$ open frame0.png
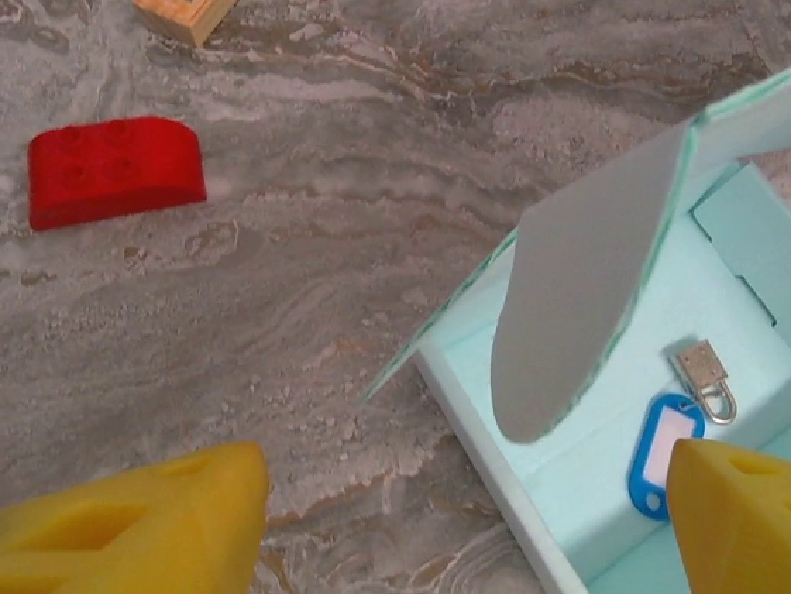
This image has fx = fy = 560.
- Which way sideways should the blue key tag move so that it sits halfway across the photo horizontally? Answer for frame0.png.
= left
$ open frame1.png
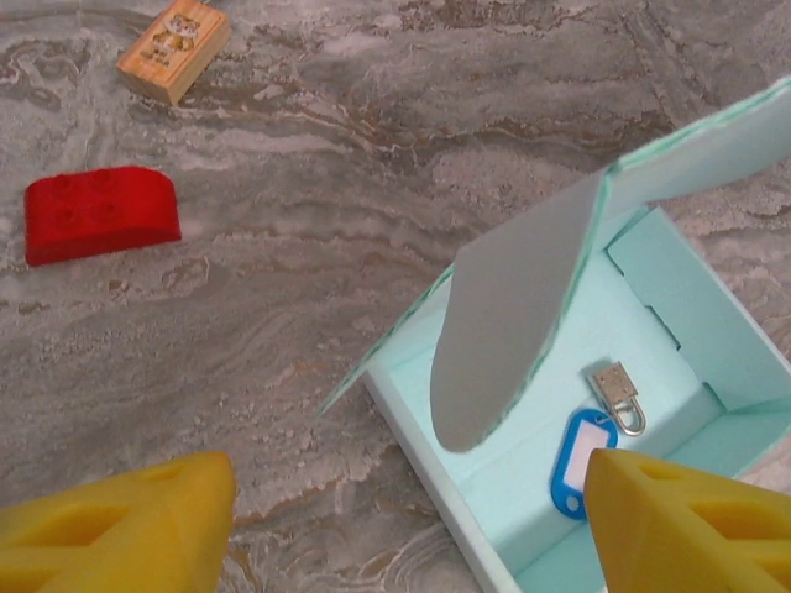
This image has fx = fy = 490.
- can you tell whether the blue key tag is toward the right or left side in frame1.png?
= right
